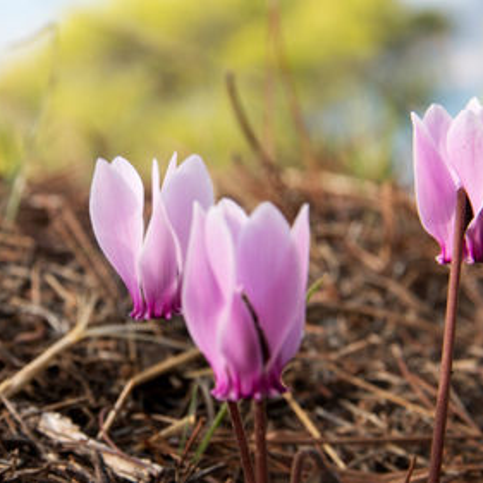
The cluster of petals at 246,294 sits fourteen centimetres from the camera.
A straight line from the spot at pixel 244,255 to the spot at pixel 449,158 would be four centimetres long.
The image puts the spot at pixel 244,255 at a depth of fourteen centimetres.
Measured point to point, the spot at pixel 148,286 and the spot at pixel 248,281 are two centimetres apart.
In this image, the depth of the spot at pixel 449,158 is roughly sixteen centimetres.
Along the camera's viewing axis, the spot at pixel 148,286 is sixteen centimetres out.
